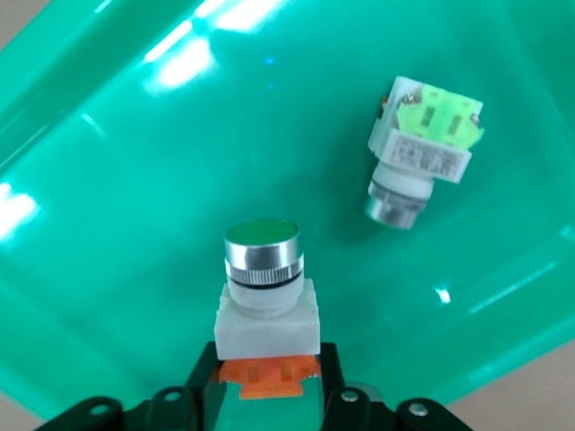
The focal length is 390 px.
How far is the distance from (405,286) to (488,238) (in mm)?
52

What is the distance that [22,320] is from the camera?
21.6 cm

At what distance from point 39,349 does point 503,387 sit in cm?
28.7

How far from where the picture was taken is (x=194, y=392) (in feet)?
0.401

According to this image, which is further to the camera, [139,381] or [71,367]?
[139,381]

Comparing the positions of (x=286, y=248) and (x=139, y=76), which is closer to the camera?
(x=286, y=248)

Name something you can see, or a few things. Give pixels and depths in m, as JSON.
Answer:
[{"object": "orange block", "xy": [270, 376], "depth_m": 0.140}]

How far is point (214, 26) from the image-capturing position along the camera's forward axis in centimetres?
16.7

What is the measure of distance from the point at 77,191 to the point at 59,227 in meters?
0.023

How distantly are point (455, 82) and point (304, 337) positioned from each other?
0.437 ft

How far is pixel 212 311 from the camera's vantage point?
225 mm

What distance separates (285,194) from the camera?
0.649ft

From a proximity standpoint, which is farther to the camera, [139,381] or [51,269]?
[139,381]

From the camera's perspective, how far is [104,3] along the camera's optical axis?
0.452 feet

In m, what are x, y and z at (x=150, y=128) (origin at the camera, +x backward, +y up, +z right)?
(-0.184, 0.041, -0.064)

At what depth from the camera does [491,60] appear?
0.571 feet

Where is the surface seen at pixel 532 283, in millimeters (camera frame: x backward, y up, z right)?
(-217, -39, 140)

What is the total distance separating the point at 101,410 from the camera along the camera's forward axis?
107 millimetres
